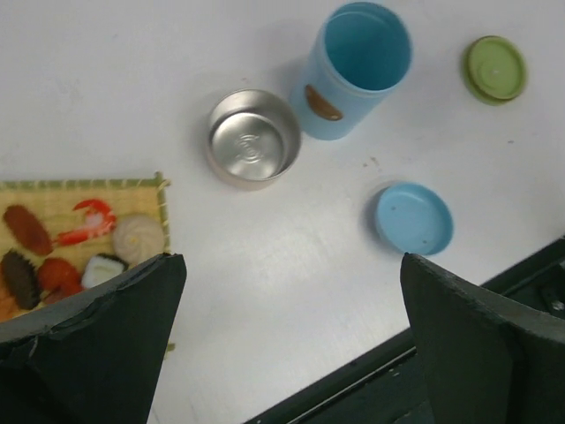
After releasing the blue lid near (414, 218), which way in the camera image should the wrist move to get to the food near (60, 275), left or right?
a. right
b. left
b
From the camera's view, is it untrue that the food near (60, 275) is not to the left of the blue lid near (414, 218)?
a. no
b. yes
b
